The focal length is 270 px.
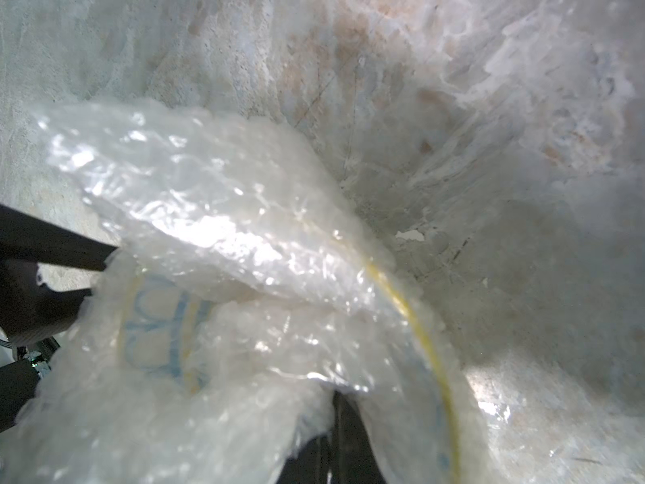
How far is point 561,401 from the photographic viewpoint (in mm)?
96

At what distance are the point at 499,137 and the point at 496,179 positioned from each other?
0.53 inches

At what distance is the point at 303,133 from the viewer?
12.7cm

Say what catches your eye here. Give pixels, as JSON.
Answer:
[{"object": "cream bowl", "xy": [154, 323]}]

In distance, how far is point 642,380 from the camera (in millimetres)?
86

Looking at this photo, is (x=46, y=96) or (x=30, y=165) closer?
(x=46, y=96)

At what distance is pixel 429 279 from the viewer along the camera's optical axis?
111mm

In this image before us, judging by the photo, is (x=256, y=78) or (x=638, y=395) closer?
(x=638, y=395)

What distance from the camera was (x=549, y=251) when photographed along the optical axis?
0.092 metres

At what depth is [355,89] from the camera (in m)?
0.114

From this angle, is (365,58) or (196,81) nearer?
(365,58)

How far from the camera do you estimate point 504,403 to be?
0.104 m

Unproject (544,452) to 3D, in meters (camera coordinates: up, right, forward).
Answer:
(-0.073, 0.083, 0.101)

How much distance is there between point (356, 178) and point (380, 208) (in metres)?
0.016

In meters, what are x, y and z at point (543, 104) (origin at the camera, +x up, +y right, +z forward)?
(0.042, 0.072, 0.088)

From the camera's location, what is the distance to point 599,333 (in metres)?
0.089

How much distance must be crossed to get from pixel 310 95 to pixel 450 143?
6.4cm

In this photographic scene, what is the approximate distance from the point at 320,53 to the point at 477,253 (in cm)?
10.3
